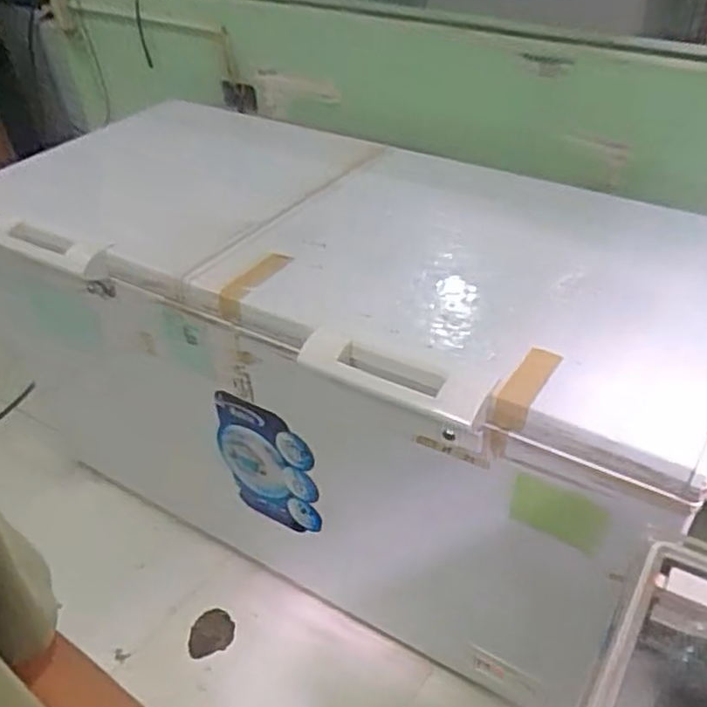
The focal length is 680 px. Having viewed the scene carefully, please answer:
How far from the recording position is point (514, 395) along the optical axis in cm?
97.7

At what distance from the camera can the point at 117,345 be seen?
1.519m

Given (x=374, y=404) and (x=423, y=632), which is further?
(x=423, y=632)

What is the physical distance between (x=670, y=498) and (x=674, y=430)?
1.281ft

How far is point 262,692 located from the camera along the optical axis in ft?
4.821

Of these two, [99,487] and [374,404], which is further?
[99,487]

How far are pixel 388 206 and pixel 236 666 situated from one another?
1.064 metres

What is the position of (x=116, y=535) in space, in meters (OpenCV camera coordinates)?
(-0.633, 0.492, 1.819)

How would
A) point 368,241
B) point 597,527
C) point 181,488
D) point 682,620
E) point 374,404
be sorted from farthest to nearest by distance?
point 181,488 > point 368,241 > point 374,404 > point 597,527 > point 682,620

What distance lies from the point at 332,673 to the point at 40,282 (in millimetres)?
1058

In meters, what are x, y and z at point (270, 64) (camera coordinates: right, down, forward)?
(-0.204, -0.710, 1.828)

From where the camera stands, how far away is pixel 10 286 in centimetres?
160.9

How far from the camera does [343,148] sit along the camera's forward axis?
1.643 metres

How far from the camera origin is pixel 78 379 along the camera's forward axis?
1704 millimetres

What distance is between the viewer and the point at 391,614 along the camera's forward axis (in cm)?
148.5

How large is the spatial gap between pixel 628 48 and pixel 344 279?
0.773 m

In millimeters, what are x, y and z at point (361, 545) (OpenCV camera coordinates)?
(18, 434, 1493)

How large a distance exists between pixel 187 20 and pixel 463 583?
156.1 cm

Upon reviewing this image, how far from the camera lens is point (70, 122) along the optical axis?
2.370 metres

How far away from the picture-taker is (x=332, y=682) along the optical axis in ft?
4.789

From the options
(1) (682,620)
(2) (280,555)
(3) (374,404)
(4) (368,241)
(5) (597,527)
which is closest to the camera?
(1) (682,620)

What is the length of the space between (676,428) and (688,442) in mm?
32

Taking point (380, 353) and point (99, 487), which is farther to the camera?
point (99, 487)
